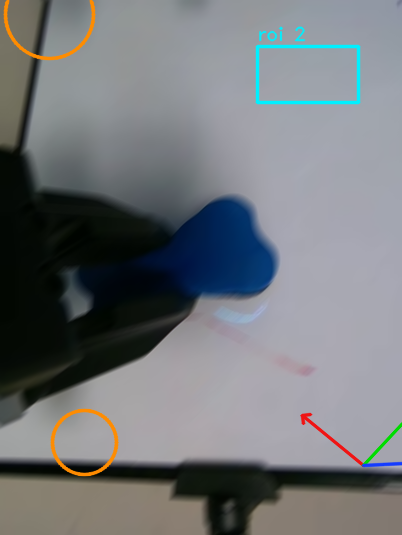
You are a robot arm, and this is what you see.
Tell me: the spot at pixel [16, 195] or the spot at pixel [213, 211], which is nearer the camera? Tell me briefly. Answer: It looks like the spot at pixel [16, 195] is nearer.
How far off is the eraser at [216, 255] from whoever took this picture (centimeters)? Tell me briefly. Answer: Approximately 11.8 cm.
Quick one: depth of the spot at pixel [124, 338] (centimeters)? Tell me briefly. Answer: It's about 9.0 cm away.
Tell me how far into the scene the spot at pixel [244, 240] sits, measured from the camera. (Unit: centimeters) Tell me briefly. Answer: Roughly 12.1 cm from the viewpoint.
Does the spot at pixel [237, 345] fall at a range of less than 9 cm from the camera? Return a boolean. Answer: False
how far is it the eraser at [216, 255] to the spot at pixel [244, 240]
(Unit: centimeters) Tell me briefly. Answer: About 1.2 cm apart.
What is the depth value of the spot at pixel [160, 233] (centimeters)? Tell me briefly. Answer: Around 11.7 cm.
